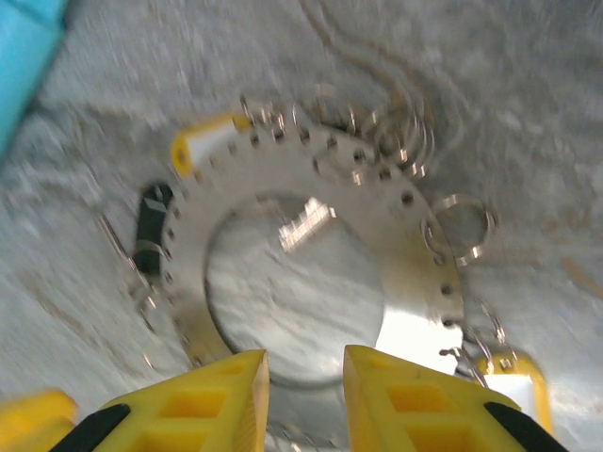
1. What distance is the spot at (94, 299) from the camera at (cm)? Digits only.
21.9
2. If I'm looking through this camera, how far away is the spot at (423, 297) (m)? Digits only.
0.133
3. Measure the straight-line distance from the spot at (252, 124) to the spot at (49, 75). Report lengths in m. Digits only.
0.144
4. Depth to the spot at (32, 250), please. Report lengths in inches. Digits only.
9.5
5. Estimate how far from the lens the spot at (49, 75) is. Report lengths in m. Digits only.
0.212
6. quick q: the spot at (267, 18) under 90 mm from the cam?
No
